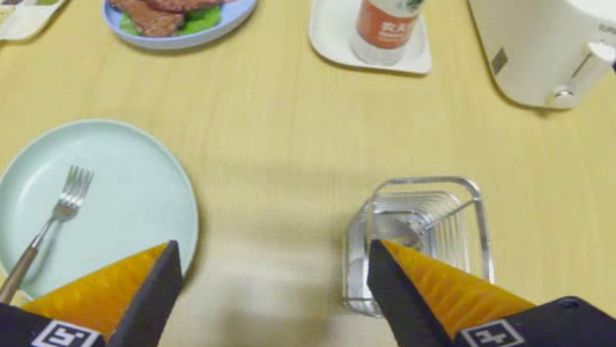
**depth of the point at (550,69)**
That's 31 cm.

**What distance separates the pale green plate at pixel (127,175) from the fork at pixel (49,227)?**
Approximately 10 cm.

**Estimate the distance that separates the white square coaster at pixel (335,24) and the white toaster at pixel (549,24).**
The distance is about 25 cm.

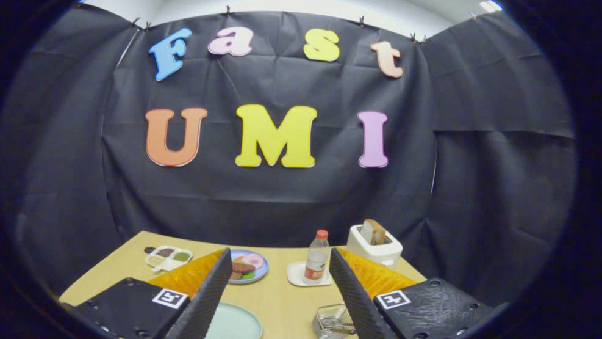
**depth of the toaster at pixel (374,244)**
That's 54 cm.

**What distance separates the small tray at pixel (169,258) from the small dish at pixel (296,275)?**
Approximately 46 cm.

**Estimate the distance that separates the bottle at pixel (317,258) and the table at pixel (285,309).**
The distance is about 20 cm.

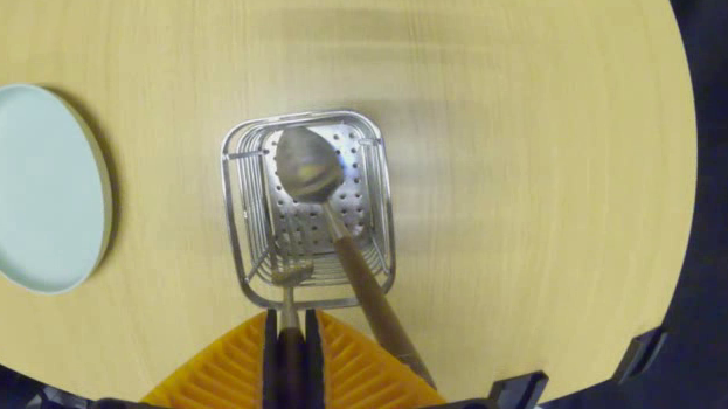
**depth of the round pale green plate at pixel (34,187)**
That's 24 cm.

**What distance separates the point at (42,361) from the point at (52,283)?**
Approximately 18 cm.

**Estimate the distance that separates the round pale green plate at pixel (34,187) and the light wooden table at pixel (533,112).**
The distance is about 44 cm.

